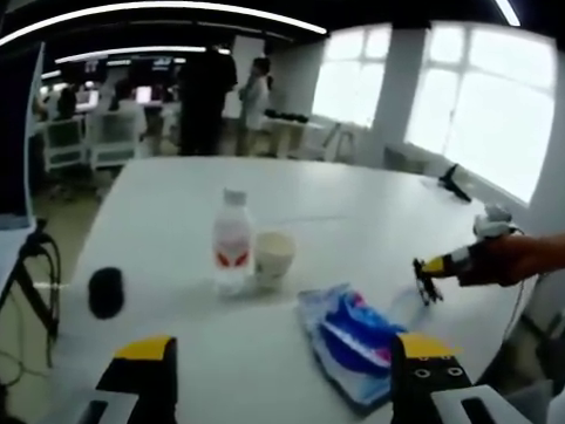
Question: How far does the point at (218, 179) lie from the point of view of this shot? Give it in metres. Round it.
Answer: ~0.84 m.

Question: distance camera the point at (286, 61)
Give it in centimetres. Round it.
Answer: ~544 cm.

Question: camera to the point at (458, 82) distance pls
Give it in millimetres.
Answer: ~1964 mm.

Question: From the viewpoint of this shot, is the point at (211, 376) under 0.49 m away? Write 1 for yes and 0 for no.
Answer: 1

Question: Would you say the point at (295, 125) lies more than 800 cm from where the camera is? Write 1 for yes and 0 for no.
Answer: 0

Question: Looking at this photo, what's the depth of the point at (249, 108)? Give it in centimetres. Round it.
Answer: ~262 cm.

